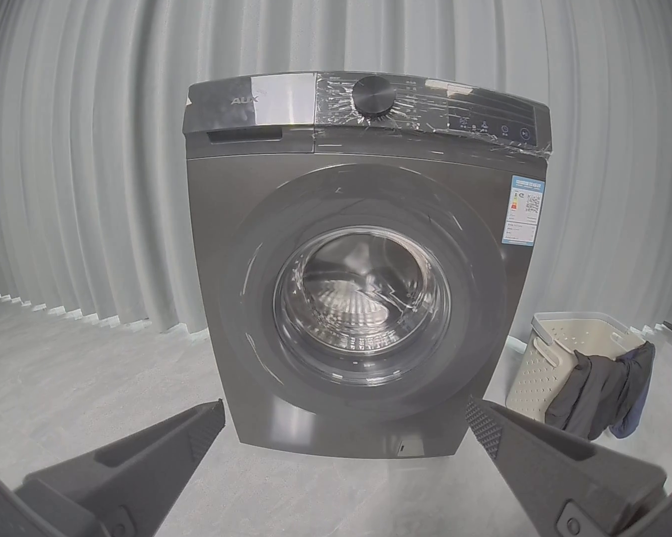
1. Estimate, in the real 3D scene, the distance from the surface at (x=256, y=276) to the surface at (x=332, y=357).
A: 23 cm
B: 47 cm
A
2. Say the depth of the surface at (x=256, y=276).
A: 40 cm
B: 89 cm
C: 132 cm
D: 60 cm
A
3. Checking: how far is the surface at (x=110, y=389) from my camera right now?
A: 71 cm
B: 19 cm
C: 138 cm
D: 37 cm
A
4. Answer this for the image: the surface at (x=164, y=290) closer to the camera than the surface at (x=263, y=292)?
A: No
B: Yes
A
5. Okay, the surface at (x=332, y=357) versus the surface at (x=155, y=143): which one's closer to the camera?
A: the surface at (x=332, y=357)
B: the surface at (x=155, y=143)
A
6. Depth estimate for the surface at (x=291, y=406), please.
A: 105 cm
B: 52 cm
B
